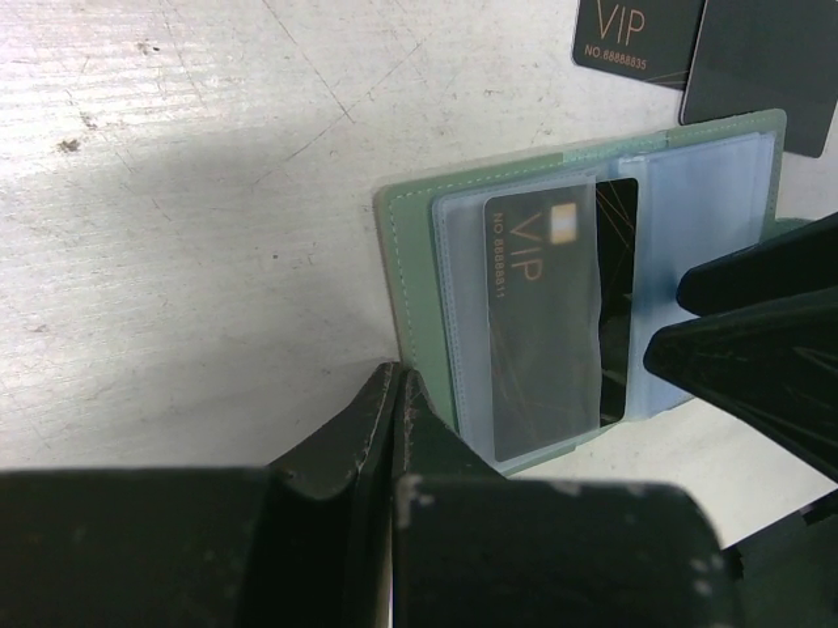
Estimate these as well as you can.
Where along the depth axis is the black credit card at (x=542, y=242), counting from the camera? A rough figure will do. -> ~15 cm.
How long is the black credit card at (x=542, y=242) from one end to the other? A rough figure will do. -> ~8 cm.
